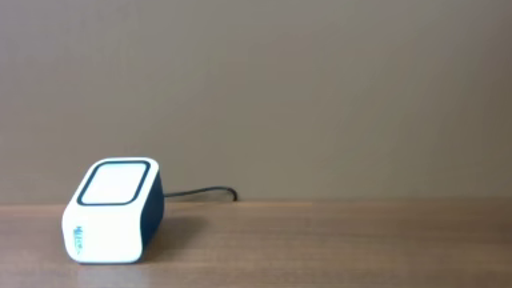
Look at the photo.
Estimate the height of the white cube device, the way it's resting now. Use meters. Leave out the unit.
0.085
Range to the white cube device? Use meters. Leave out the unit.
0.476
